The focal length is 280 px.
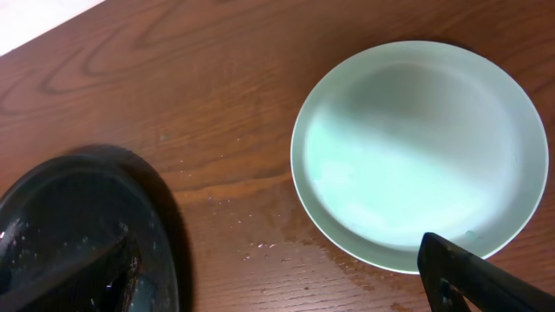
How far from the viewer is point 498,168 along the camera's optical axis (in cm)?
21.8

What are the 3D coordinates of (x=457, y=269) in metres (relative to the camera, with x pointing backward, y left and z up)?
(-0.075, -0.049, -0.031)

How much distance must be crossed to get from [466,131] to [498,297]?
205 mm

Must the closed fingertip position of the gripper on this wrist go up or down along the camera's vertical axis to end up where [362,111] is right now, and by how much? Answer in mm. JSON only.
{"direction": "up", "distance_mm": 75}

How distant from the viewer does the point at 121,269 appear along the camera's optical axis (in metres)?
0.09

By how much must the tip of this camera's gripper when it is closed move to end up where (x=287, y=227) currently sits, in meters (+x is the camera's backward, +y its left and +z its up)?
(-0.181, -0.012, -0.036)

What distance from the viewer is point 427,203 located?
0.23 meters

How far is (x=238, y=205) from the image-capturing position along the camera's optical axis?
297mm

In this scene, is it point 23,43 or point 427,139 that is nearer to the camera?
point 427,139

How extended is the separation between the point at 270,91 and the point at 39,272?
38.6 centimetres

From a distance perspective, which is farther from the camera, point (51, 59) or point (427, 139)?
point (51, 59)

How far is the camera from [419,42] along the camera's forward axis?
0.23 metres

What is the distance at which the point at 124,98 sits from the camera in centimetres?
38.0

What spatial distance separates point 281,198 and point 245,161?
57 mm

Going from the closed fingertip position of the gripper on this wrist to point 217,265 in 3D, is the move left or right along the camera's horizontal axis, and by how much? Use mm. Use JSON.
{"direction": "left", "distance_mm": 60}

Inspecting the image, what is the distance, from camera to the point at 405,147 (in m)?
0.24

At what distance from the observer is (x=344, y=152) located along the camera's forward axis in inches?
10.16

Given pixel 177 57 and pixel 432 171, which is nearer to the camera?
pixel 432 171

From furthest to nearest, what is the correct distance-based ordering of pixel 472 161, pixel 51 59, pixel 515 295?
pixel 51 59
pixel 472 161
pixel 515 295

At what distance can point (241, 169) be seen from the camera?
11.95 inches

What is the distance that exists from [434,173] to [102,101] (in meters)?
0.42

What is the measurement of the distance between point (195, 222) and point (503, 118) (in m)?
0.30

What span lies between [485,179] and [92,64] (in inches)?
19.79

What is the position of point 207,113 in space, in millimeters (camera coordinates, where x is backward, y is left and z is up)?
(-330, 79, 48)

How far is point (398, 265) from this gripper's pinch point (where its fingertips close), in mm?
168

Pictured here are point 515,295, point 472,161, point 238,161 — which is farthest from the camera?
point 238,161

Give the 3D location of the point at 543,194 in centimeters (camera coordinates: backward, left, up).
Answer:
(-19.4, -18.7, -2.8)
